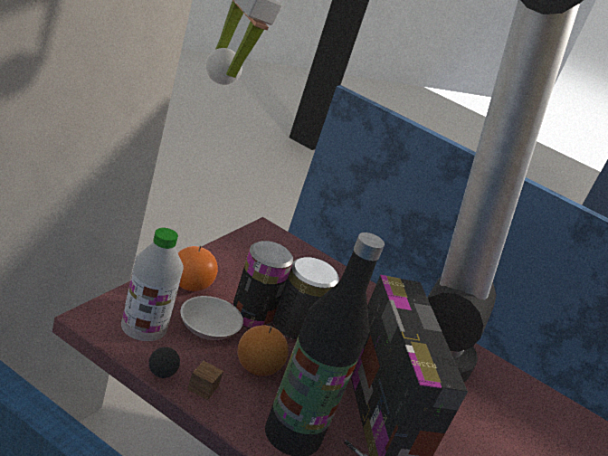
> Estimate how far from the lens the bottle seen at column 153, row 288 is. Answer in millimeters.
936mm
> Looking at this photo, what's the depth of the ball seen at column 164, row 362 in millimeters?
907mm
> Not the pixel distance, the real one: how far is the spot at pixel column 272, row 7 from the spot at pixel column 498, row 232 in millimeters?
463mm
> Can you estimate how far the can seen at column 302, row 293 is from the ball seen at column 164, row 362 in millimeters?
228mm
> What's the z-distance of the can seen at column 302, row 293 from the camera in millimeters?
1033mm
